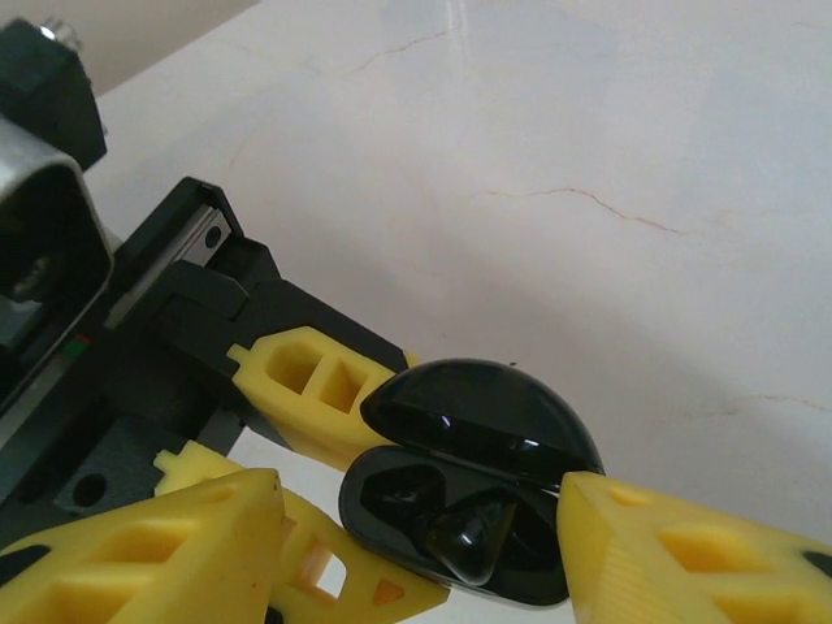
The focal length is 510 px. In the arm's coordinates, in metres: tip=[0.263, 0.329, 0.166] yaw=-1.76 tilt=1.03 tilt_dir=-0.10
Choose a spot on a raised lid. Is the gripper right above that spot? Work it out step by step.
Raised lid: at (485, 415)
Going straight down, the gripper lands at: (425, 502)
Offset right in the picture ≈ 0.013 m
Offset up in the picture ≈ 0.013 m
Picture right, in the arm's axes = (cos(yaw), sin(yaw)) = (cos(-1.76), sin(-1.76)) = (-0.188, -0.982)
Picture up, in the arm's axes = (-sin(yaw), cos(yaw)) = (0.982, -0.188)
Move = offset right × picture right + offset up × picture up = 0.013 × (-0.188, -0.982) + 0.013 × (0.982, -0.188) = (0.010, -0.015) m
Target = tip + move = (0.263, 0.329) + (0.010, -0.015) = (0.273, 0.314) m
Length of the move = √(0.010² + (-0.015)²) = 0.018 m
Lined up (within 0.02 m)? 0.018 < 0.02, so yes
